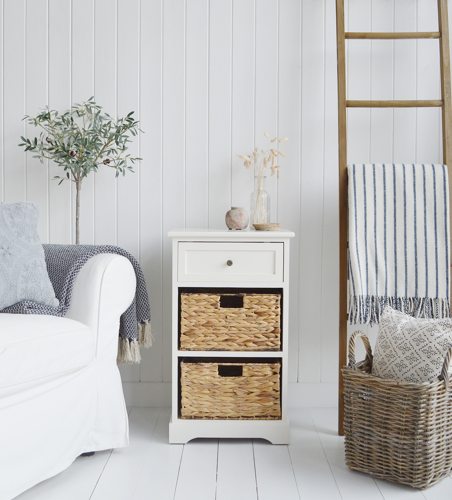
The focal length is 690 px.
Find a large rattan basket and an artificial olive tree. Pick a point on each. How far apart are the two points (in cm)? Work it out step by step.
Large rattan basket: at (230, 323), depth ≈ 209.6 cm
Artificial olive tree: at (82, 143), depth ≈ 224.8 cm
Difference across the image ≈ 75.0 cm
Depth difference = 224.8 − 209.6 = 15.2 cm
Total distance = √(difference across the image² + depth difference²) = √(75.0² + 15.2²) = 76.5 cm
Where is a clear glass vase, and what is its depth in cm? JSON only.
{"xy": [259, 202], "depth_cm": 229.3}
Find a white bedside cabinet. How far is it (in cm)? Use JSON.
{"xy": [223, 277], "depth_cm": 210.2}
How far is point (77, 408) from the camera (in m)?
1.867
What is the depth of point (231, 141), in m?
2.399
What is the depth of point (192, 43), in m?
2.378
